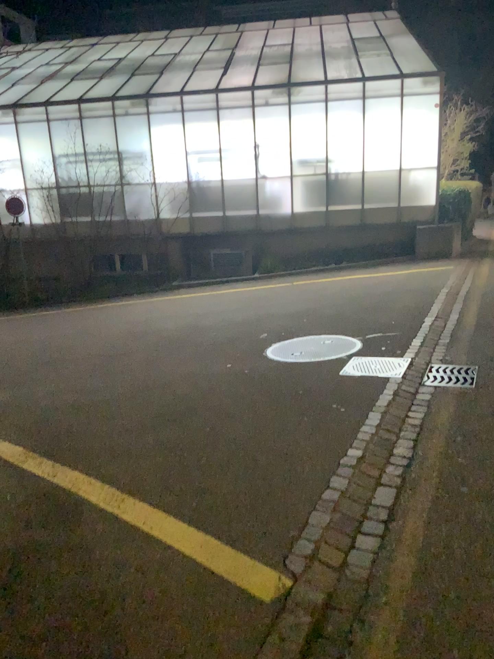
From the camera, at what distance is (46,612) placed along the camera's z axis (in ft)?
6.82

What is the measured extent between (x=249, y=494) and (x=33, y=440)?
1852 mm

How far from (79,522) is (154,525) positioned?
0.39 meters

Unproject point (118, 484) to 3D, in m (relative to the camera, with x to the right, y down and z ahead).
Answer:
(-0.71, 0.90, 3.07)

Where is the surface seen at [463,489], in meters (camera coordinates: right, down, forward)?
(1.10, 0.84, 2.77)

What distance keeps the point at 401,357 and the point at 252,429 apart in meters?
1.88

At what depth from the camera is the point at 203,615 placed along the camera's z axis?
201cm

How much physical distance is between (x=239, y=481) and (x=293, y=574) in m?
0.80

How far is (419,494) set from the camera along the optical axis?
2.76 meters

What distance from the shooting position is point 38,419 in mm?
4312

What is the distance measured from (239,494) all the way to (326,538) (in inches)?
21.8

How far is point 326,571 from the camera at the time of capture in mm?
2236

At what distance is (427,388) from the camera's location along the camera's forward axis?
4.19 m

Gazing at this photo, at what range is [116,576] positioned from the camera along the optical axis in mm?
2254

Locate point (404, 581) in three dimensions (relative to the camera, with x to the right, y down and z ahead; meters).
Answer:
(0.62, 1.02, 2.16)

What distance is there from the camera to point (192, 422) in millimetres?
3887

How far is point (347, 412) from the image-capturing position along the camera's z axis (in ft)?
12.4
